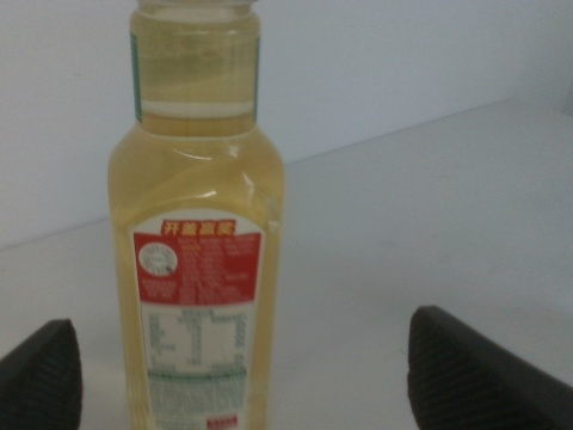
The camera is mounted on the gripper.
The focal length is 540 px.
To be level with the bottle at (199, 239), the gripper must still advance 0.061 metres.
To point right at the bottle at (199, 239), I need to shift 0.013 metres to the left and 0.001 metres up.
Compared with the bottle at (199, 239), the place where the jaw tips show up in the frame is lower.
